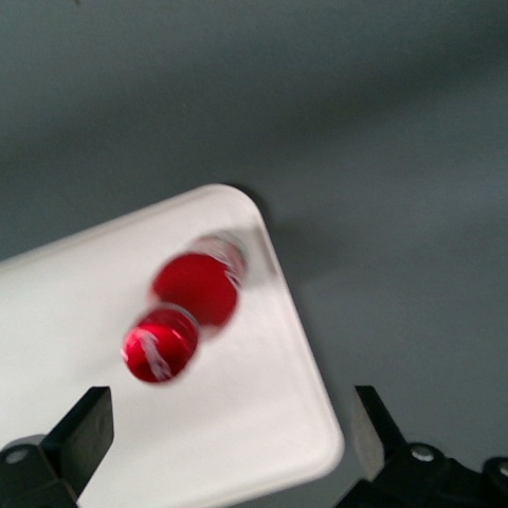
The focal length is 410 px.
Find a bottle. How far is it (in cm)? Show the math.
Pixel: (193, 296)
Edge pixels: (154, 278), (212, 333)
Apparent span = sqrt((212 - 154)**2 + (333 - 278)**2) = 80 px
Actual span ~ 4.9 cm
Distance = focal length * actual span / apparent span = 410 * 4.9 / 80 = 25.1 cm
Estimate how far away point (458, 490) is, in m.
0.090
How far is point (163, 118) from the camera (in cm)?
31.1
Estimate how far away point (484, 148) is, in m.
0.313
